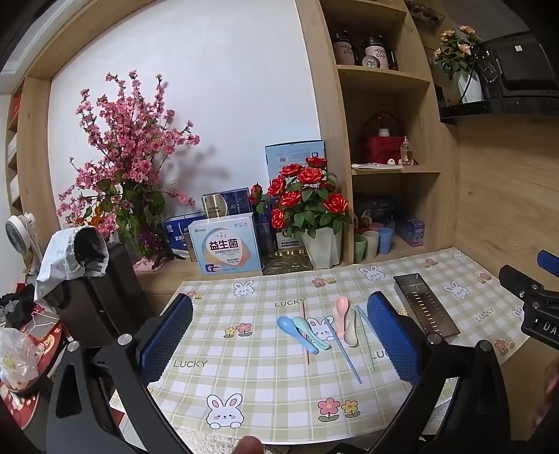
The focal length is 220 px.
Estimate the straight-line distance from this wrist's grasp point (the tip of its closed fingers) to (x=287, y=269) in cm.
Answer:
76.3

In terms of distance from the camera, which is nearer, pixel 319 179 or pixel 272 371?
pixel 272 371

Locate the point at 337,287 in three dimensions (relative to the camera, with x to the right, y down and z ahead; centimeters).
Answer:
(19.5, 18.1, 67.0)

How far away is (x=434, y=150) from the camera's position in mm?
664

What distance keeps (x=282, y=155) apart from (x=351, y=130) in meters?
0.366

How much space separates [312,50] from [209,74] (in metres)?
0.539

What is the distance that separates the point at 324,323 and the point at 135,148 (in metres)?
0.984

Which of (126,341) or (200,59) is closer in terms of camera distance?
(126,341)

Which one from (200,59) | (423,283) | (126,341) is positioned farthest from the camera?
(200,59)

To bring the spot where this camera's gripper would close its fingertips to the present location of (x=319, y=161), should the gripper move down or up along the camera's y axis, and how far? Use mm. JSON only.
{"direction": "up", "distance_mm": 278}

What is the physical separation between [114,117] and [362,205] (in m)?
1.249

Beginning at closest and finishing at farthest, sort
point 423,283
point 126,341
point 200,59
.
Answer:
point 126,341 → point 423,283 → point 200,59

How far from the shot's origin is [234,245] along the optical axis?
86.6 centimetres

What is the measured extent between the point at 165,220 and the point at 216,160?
43.1 cm

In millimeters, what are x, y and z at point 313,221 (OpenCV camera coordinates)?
(109, -31, 650)

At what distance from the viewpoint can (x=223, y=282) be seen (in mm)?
788

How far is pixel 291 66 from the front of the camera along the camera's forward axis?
85.0 centimetres

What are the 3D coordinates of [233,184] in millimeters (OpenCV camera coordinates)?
(-229, -243, 1071)

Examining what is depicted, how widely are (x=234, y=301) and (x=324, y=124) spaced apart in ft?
2.635

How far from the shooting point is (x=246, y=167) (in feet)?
3.413

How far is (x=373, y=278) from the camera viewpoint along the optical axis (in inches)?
26.88

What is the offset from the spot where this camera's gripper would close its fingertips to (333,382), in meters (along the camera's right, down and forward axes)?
(0.114, 0.272, 0.219)

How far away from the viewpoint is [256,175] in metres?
1.053

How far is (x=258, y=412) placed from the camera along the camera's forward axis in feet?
0.988

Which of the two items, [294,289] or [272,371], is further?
[294,289]

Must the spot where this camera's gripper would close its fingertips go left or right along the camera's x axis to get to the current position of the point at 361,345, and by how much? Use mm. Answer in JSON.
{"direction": "right", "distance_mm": 197}

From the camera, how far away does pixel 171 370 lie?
39.8 cm
